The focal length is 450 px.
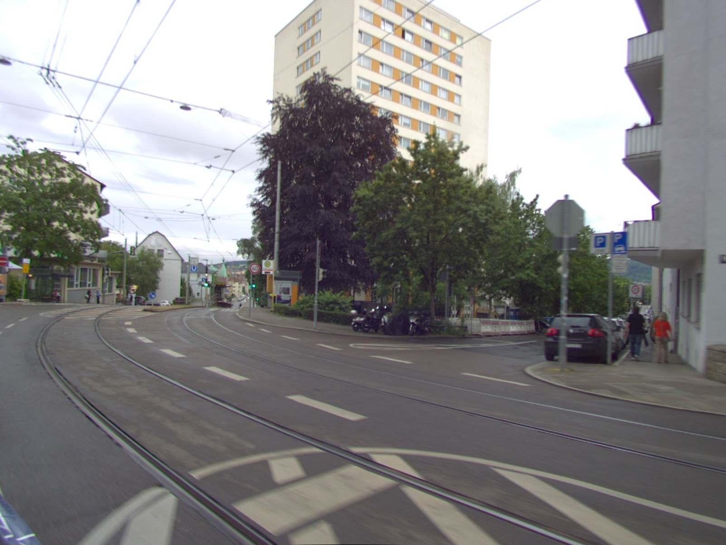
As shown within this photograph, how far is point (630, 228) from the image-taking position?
494 inches

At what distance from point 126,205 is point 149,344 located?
26.4 m

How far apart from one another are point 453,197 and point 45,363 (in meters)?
18.5

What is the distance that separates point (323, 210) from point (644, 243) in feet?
79.8

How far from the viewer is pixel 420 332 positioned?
21897 millimetres

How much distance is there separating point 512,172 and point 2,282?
5107 cm

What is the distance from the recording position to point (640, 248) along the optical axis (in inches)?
543

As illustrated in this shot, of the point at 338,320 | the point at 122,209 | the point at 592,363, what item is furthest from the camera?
the point at 122,209

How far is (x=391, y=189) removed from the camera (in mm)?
21976

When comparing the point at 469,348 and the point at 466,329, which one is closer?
the point at 469,348

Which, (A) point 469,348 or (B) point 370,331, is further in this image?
(B) point 370,331

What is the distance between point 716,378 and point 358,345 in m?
8.76

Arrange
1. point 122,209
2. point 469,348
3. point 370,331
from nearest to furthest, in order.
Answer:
point 469,348, point 370,331, point 122,209

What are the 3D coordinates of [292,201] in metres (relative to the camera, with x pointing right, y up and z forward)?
(-6.28, 6.21, 40.39)

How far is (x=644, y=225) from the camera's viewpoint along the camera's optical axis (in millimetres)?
13838

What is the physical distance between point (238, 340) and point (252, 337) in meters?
1.13

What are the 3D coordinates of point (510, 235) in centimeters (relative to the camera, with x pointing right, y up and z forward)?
(1260, 313, 3917)

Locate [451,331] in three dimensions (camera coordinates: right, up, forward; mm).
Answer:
(4444, -2871, 22991)

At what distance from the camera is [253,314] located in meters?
24.7

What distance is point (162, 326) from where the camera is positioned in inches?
651

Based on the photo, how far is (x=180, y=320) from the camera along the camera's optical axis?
1943 cm

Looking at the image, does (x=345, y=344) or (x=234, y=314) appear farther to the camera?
(x=234, y=314)

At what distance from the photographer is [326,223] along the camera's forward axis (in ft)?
118
